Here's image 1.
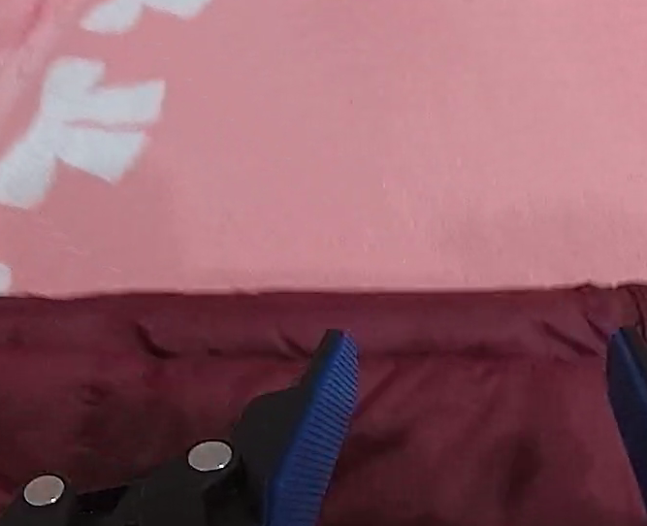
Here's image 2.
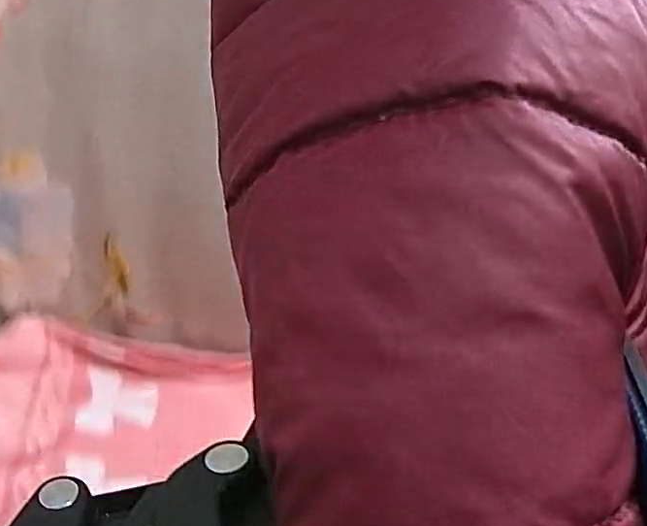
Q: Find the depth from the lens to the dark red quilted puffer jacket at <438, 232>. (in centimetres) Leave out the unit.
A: 7.5
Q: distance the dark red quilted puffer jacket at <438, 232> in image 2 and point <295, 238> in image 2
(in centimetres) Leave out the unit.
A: 2.1
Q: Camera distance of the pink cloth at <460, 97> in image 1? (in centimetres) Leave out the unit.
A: 31.0
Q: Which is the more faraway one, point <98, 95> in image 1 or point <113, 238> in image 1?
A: point <98, 95> in image 1
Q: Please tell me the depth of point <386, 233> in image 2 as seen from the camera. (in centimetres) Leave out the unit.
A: 7.6
